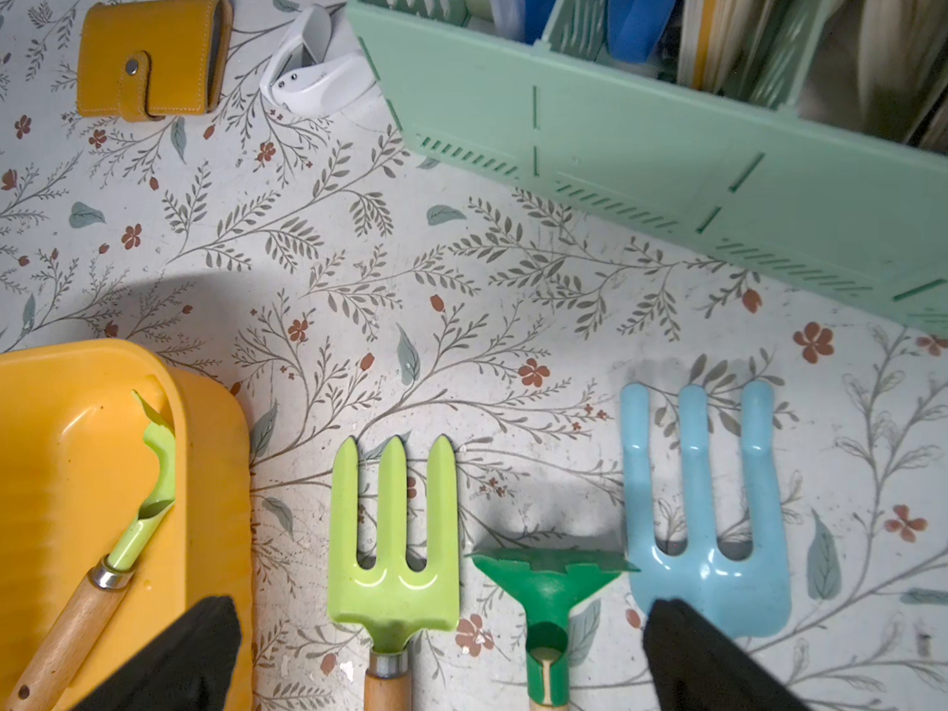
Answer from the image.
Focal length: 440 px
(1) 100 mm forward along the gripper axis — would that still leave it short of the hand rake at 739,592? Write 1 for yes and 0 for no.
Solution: 0
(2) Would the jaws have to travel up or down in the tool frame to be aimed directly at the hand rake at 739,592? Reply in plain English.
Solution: For pointing at the hand rake at 739,592, the required vertical shift in the gripper frame is down.
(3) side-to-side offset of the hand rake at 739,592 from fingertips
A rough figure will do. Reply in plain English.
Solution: The arm's lateral step to align the jaws with the hand rake at 739,592 is 5 in right.
